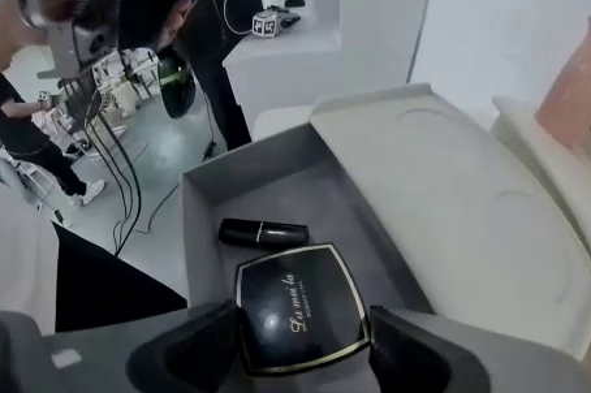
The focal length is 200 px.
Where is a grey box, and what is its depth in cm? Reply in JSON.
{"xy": [275, 177], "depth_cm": 19.5}
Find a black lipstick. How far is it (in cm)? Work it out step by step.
Pixel: (264, 232)
Opposite edges: (219, 231), (309, 240)
Size in the image = sqrt((309 - 219)**2 + (240 - 231)**2) = 90 px
Real size ~ 7.5 cm
Depth = focal length * real size / size in the image = 200 * 7.5 / 90 = 16.7 cm
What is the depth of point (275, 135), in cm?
15.6
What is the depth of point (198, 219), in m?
0.15
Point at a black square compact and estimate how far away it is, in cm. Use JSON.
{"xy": [294, 305], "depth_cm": 9.5}
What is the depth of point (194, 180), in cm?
15.7
